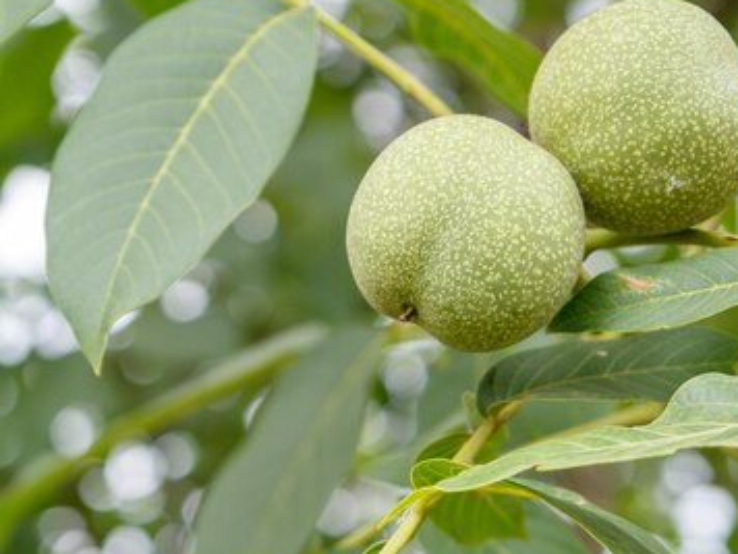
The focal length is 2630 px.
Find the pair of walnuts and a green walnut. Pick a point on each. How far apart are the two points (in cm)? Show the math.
Pair of walnuts: pixel (577, 164), depth ≈ 51.5 cm
Green walnut: pixel (467, 233), depth ≈ 49.3 cm
Difference across the image ≈ 2.7 cm
Depth difference = 51.5 - 49.3 = 2.2 cm
Total distance = √(difference across the image² + depth difference²) = √(2.7² + 2.2²) = 3.5 cm
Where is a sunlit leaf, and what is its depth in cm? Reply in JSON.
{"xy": [173, 150], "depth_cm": 54.3}
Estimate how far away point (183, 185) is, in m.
0.54
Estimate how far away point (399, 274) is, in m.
0.51
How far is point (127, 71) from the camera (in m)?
0.55
